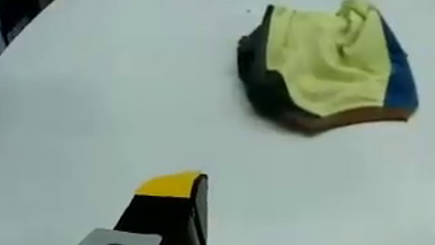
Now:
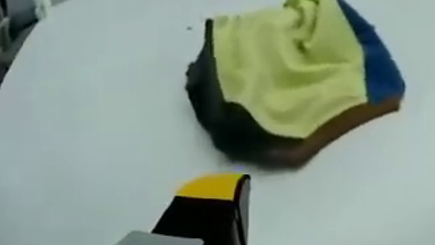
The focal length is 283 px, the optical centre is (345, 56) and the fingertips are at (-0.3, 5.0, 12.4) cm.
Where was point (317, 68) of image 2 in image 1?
[348, 70]
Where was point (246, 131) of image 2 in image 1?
[278, 96]
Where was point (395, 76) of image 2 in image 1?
[412, 95]
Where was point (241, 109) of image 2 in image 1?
[279, 77]
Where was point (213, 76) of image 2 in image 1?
[262, 48]
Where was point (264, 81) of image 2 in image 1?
[302, 65]
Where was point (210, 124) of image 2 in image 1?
[249, 82]
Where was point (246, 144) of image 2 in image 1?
[274, 106]
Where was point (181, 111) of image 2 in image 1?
[224, 72]
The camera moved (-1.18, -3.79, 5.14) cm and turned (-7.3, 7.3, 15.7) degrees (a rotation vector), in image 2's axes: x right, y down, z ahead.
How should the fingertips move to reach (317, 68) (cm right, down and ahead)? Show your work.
Same point in image 1: (348, 70)
Lens distortion: small
With the camera's turn undone = (348, 70) rotated by (7.3, -7.3, -15.7) degrees = (311, 38)
Shift in y = 38 - 68 = -30 px
Pixels from centre = 38 - 56 = -18 px
Depth = (focal length * move down - pixels from centre * move ahead) / shift = (283 * (-3.79) - (-18) * 5.14) / (-30) = (-1072.57 - (-92.52)) / (-30) = -980.05 / (-30) = 32.7 cm
Right of the camera = (x - centre x) * depth / focal length = (317 - 345) * 32.7 / 283 = -3.2 cm
Down from the camera = (y - centre y) * depth / focal length = (68 - 56) * 32.7 / 283 = 1.4 cm
Offset = (right, down, depth) - fingertips = (-3.2, 1.4, 32.7) - (-0.3, 5.0, 12.4) = (-2.9, -3.6, 20.3) cm
Between the fingers? no
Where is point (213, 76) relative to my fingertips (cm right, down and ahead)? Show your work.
Same point in image 1: (262, 48)
Lens distortion: large, but it mostly cancels out here
With the camera's turn undone = (262, 48) rotated by (7.3, -7.3, -15.7) degrees = (217, 40)
Shift in y = 40 - 76 = -36 px
Pixels from centre = 40 - 56 = -16 px
Depth = (focal length * move down - pixels from centre * move ahead) / shift = (283 * (-3.79) - (-16) * 5.14) / (-36) = (-1072.57 - (-82.24)) / (-36) = -990.33 / (-36) = 27.5 cm
Right of the camera: about -14.0 cm
Down from the camera: about 2.1 cm
Offset = (right, down, depth) - fingertips = (-14.0, 2.1, 27.5) - (-0.3, 5.0, 12.4) = (-13.7, -2.9, 15.1) cm
Between the fingers? no
